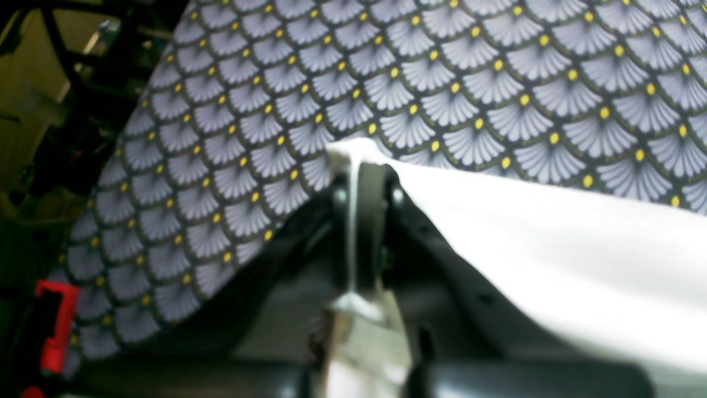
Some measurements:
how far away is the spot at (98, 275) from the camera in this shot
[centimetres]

about 19.8 centimetres

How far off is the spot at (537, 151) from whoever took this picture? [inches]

about 6.4 inches

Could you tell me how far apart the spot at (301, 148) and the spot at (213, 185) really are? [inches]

about 2.5 inches

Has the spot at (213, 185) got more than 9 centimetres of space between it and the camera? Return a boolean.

true

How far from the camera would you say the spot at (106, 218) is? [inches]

about 8.2 inches

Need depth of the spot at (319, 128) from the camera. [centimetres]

about 19.2 centimetres

